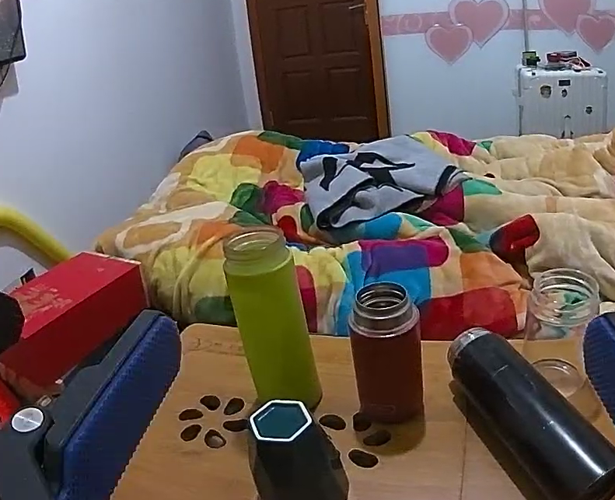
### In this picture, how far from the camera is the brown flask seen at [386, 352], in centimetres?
~39.1 cm

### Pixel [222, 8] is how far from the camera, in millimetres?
~2717 mm

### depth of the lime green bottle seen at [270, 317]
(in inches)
~16.2 in

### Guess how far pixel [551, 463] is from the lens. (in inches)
~11.6 in

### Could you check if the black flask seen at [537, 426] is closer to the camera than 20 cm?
No

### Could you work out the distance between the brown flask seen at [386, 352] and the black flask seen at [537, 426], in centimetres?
~13.8 cm

